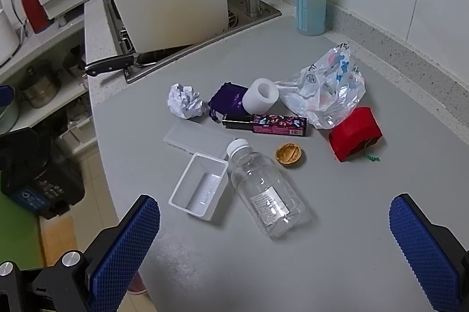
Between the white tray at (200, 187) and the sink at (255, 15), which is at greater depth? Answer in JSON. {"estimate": "sink"}
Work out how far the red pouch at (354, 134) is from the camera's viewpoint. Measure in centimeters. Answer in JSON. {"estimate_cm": 35.6}
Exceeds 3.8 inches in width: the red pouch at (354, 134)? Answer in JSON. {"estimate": false}
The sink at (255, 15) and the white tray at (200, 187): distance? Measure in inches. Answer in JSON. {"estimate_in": 18.4}
